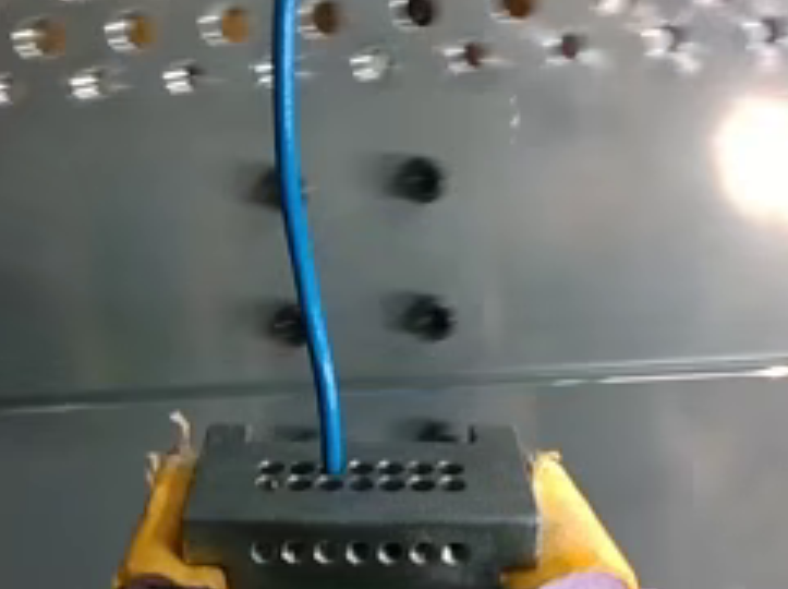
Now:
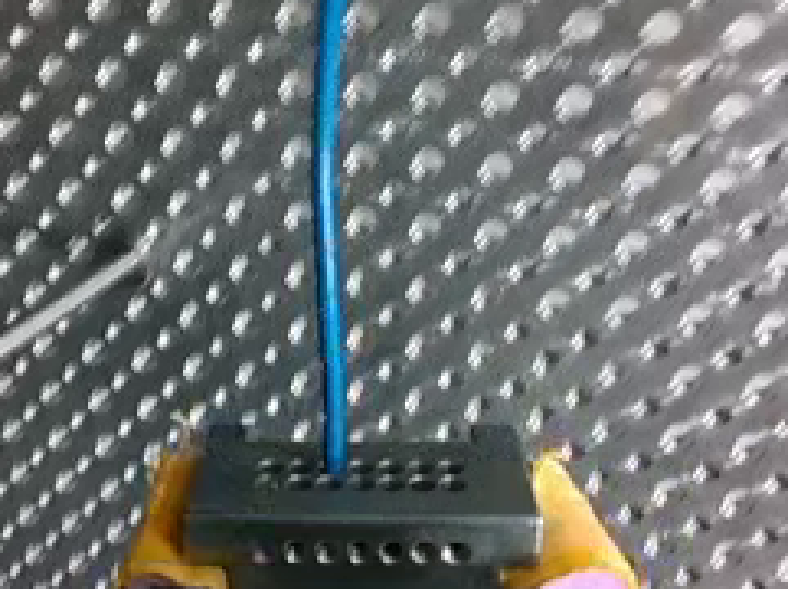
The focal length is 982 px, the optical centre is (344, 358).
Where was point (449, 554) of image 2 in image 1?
moved
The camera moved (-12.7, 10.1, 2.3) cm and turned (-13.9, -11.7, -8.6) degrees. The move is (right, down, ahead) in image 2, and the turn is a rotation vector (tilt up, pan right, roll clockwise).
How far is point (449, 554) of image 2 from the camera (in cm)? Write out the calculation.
Same point in image 1: it moved, so can't triangulate
Depth ≈ 11.1 cm
